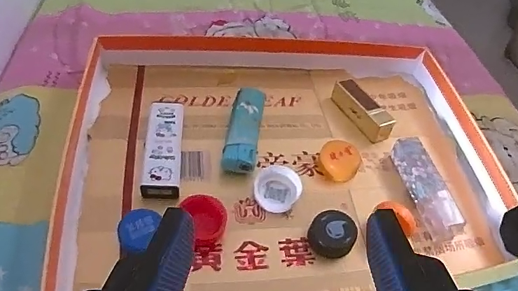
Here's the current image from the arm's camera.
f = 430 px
the black cap at pixel (332, 234) aperture needed	0.030 metres
distant one of the orange-rimmed tray at pixel (265, 273), the teal lighter at pixel (239, 156)	the teal lighter
the white cap at pixel (277, 187) width	0.032 metres
